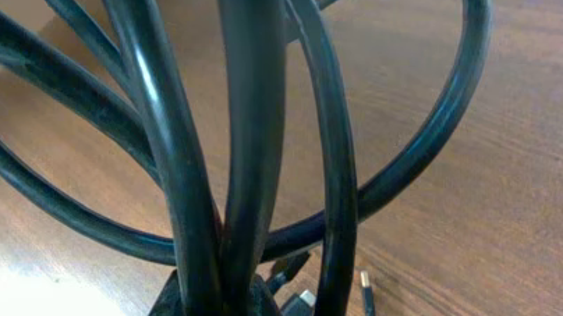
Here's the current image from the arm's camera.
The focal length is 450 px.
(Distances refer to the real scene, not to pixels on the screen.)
As the crow flies, the point at x=371, y=272 to the point at x=478, y=273 is 8.1 centimeters.
Of the point at x=482, y=181 and the point at x=358, y=85, the more distant from the viewpoint is the point at x=358, y=85.
The depth of the point at x=512, y=106 is 43.7 centimeters.
distance from the point at x=482, y=181 to the point at x=512, y=106 is roughly 8.2 centimeters
Measured from the camera, the closer of the point at x=478, y=273 and the point at x=167, y=170 is the point at x=167, y=170.
The camera is separated from the point at x=304, y=171 by 47.5 centimeters.
The distance from the point at x=358, y=85 to the point at x=167, y=170 is 46.1 centimeters.
